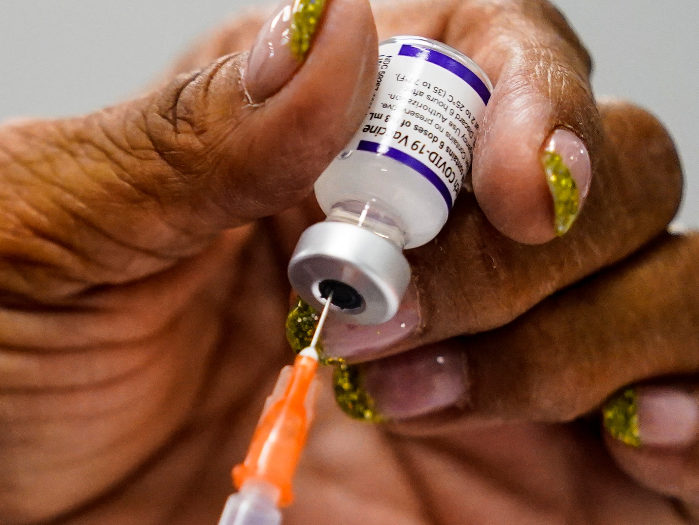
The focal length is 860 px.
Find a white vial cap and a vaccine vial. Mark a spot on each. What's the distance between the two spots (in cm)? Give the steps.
White vial cap: at (350, 272), depth: about 9.3 cm
Vaccine vial: at (392, 179), depth: about 9.6 cm
Gap in the image plane: about 1.1 cm
Depth gap = 9.6 - 9.3 = 0.3 cm
Distance = sqrt(gap in the image plane^2 + depth gap^2) = sqrt(1.1^2 + 0.3^2) = 1.1 cm
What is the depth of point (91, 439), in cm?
12.8
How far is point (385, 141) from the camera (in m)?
0.10
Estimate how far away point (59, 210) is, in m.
0.11
